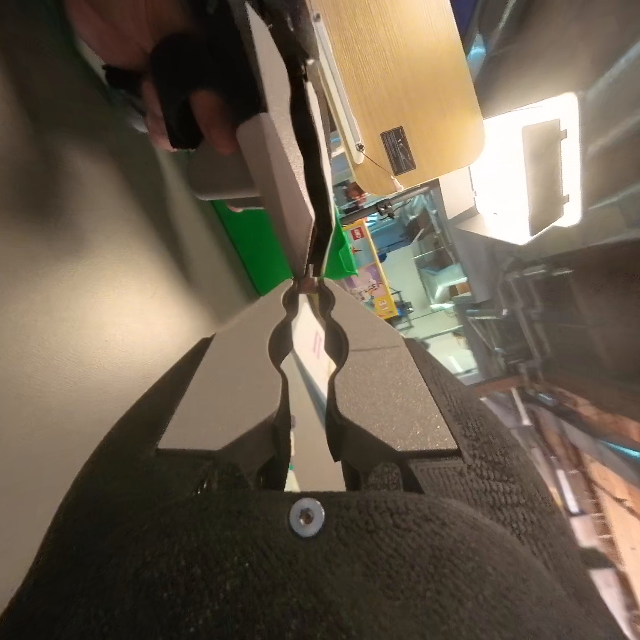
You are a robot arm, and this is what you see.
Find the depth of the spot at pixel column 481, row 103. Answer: 3.774 meters
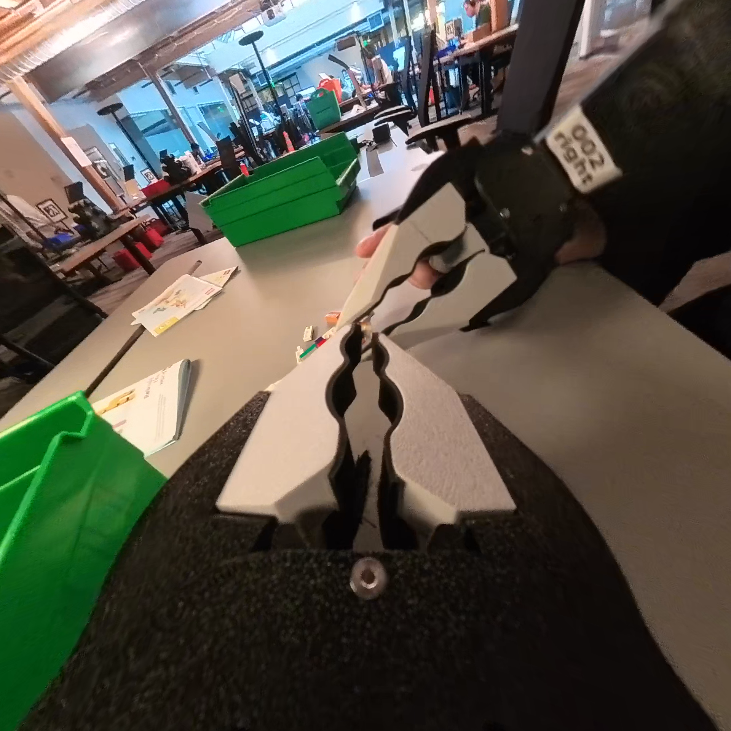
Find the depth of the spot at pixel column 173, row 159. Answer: 3.769 meters
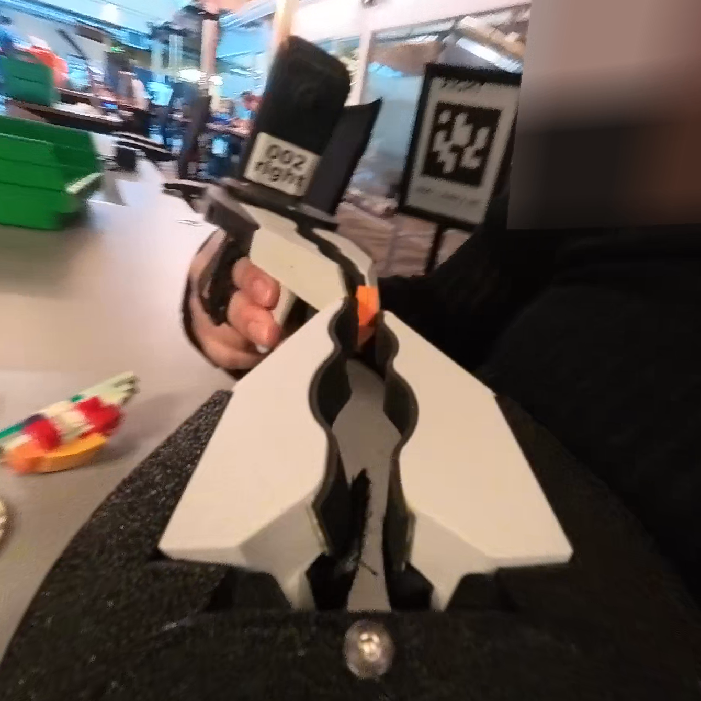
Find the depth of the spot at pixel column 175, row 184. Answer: 1.280 meters
